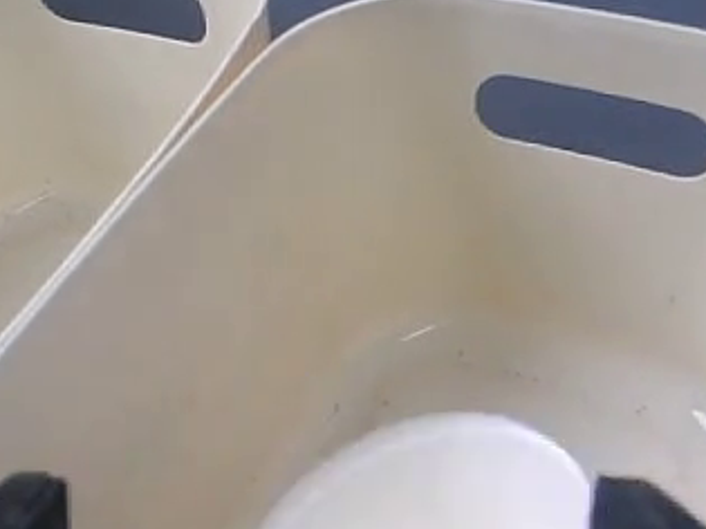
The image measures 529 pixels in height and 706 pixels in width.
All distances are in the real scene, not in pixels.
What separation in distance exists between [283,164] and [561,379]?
0.14 meters

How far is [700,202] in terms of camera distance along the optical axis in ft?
1.11

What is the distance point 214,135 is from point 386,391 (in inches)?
5.51

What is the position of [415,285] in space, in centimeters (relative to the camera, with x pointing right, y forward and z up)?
(2.3, 41.1, -0.8)

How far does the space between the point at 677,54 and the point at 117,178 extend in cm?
25.7

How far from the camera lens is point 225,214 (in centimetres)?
32.2

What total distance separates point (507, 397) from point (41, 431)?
0.19 metres

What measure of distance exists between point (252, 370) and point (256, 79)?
0.10m

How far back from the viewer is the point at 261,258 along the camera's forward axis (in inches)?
13.59

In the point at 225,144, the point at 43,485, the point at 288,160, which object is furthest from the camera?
the point at 288,160

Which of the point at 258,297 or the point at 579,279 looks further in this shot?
the point at 579,279

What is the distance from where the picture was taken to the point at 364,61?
1.138 feet

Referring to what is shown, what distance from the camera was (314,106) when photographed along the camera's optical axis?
0.34 m

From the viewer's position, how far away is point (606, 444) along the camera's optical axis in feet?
1.25

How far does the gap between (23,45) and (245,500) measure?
0.21 m

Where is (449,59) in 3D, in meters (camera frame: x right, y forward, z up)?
(0.031, 0.350, 0.065)

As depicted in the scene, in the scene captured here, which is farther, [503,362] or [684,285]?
[503,362]

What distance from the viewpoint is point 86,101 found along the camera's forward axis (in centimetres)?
46.0

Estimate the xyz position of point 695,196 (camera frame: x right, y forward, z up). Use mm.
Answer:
(105, 339, 21)

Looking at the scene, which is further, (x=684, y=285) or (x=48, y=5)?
(x=48, y=5)

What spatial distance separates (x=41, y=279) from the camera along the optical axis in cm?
46.8

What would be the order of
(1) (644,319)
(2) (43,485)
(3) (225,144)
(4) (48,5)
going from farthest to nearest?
1. (4) (48,5)
2. (1) (644,319)
3. (3) (225,144)
4. (2) (43,485)

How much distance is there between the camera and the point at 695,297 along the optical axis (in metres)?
0.36
